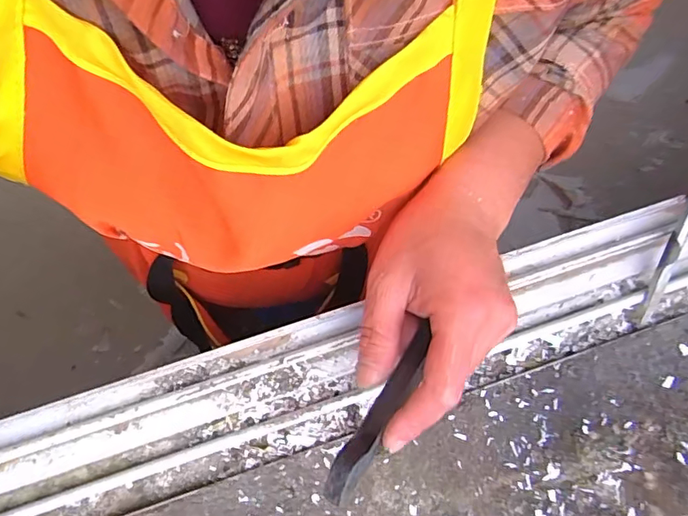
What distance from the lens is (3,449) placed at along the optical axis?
260 mm

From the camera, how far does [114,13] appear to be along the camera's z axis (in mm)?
166

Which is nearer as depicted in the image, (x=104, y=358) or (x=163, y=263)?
(x=163, y=263)

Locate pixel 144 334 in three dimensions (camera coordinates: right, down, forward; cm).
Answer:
(-52.6, 20.2, 124.0)

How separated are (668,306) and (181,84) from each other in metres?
0.33

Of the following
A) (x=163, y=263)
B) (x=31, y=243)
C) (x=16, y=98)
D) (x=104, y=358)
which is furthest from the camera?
(x=31, y=243)

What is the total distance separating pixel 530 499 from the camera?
275 mm

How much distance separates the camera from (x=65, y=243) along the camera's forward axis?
134.3cm

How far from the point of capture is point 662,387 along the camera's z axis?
0.30 m

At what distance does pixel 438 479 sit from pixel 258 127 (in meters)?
0.21

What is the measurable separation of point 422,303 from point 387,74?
10.8 cm

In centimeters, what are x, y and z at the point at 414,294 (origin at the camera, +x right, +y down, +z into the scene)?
(3.4, 1.8, 24.6)

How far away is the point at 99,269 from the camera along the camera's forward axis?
4.322 ft

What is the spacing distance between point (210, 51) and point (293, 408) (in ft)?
0.67

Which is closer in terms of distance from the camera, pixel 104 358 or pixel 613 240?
pixel 613 240

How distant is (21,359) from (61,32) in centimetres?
126.1

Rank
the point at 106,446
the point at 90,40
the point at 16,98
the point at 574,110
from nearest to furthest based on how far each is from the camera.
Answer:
the point at 90,40 → the point at 16,98 → the point at 106,446 → the point at 574,110

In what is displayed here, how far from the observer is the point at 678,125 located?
1.51 metres

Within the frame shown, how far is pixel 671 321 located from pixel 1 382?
4.407 feet

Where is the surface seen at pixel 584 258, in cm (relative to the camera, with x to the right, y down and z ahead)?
(14.9, 0.1, 31.6)

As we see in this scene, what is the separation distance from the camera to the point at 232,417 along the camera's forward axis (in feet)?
0.95

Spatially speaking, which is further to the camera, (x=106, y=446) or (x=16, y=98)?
(x=106, y=446)

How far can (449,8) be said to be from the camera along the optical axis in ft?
0.65
